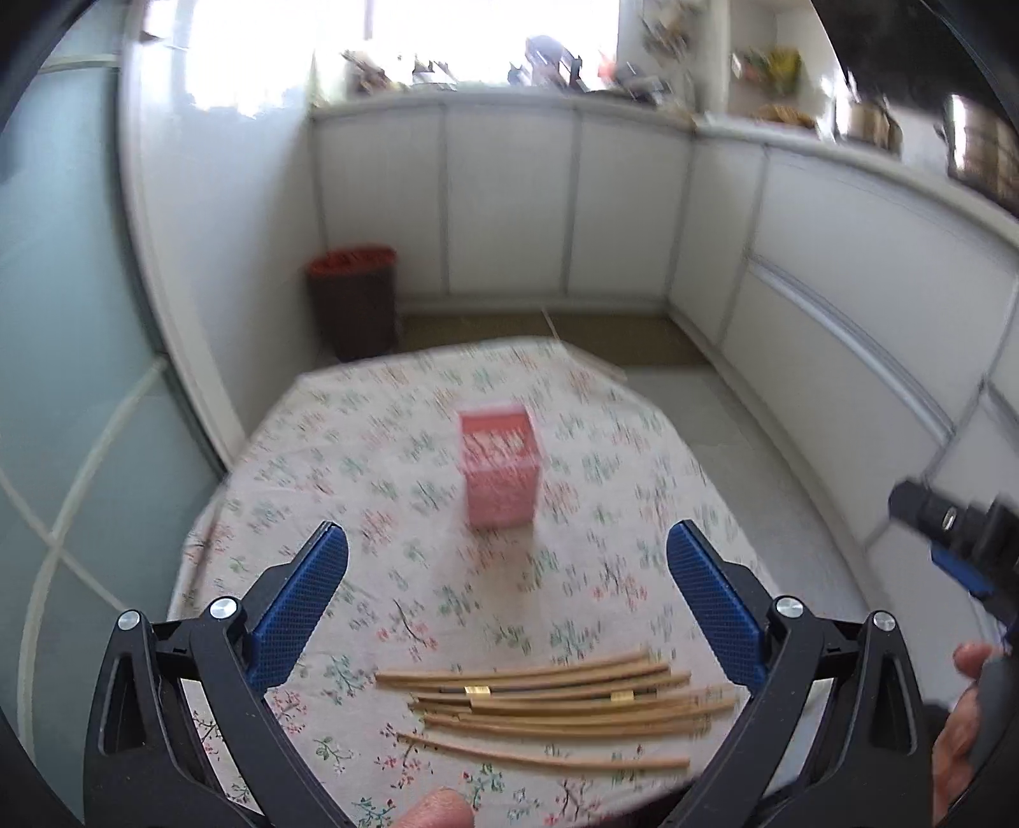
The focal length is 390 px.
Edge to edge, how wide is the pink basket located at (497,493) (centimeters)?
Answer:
It measures about 6.7 cm.
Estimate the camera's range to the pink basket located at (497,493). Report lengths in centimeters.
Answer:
The camera is 36.2 cm from the pink basket located at (497,493).
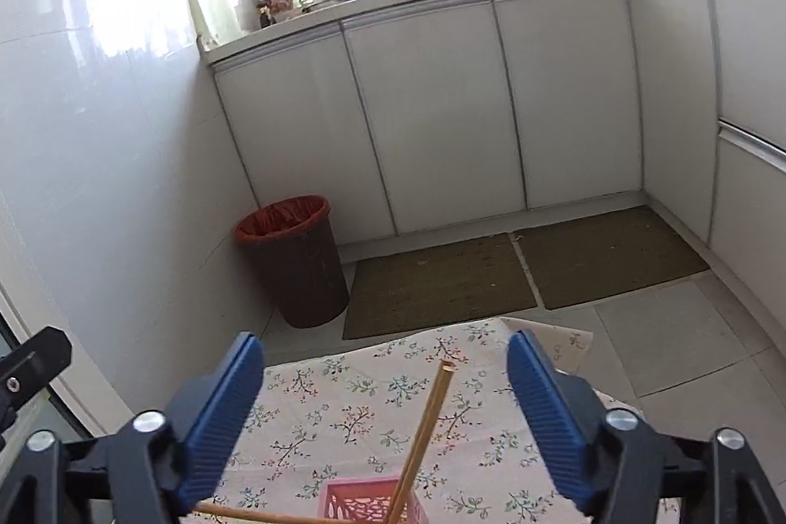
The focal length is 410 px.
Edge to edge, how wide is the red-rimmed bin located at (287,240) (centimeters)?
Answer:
It measures about 21.8 cm.
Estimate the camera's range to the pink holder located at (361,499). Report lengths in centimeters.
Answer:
The camera is 29.4 cm from the pink holder located at (361,499).
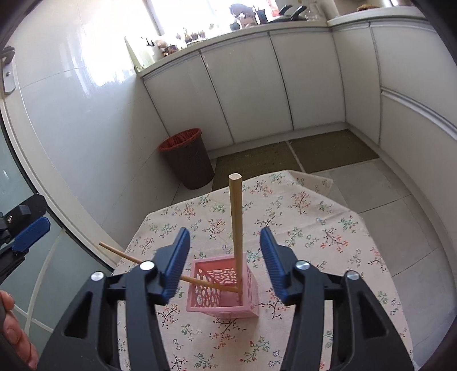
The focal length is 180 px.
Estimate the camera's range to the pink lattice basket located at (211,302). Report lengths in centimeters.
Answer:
The camera is 22.5 cm from the pink lattice basket located at (211,302).
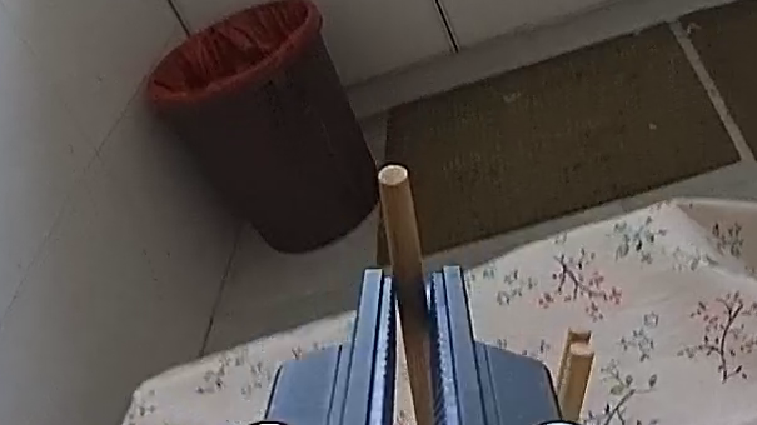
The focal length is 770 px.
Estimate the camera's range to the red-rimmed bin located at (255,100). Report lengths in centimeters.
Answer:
The camera is 95.2 cm from the red-rimmed bin located at (255,100).
